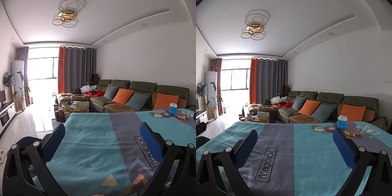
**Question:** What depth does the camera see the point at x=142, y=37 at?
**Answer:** Its depth is about 6.1 feet.

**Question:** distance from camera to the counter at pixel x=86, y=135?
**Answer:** Depth: 1.1 feet.

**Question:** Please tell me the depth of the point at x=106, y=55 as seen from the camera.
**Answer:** It's roughly 11.0 feet from the lens.

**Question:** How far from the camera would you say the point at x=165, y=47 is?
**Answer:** About 4.5 feet.

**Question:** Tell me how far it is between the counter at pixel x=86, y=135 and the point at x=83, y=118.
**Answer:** Approximately 0.5 feet.

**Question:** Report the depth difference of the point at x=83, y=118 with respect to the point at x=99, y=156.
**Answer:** 0.8 feet.

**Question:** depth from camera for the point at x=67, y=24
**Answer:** It's about 5.6 feet away.

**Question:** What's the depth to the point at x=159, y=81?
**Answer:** Its depth is about 5.4 feet.

